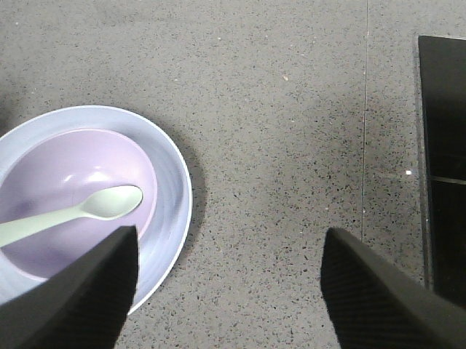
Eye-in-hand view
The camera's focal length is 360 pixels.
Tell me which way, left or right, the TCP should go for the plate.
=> left
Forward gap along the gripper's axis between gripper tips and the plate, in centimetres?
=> 22 cm
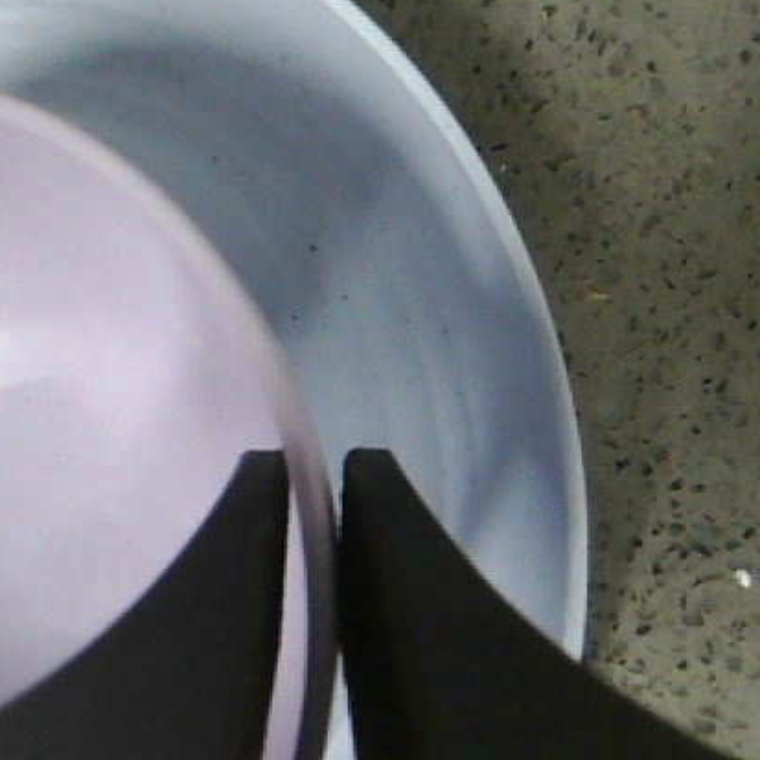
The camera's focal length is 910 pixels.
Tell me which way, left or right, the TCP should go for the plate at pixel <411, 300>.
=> right
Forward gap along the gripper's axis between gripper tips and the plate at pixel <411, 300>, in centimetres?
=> 4 cm
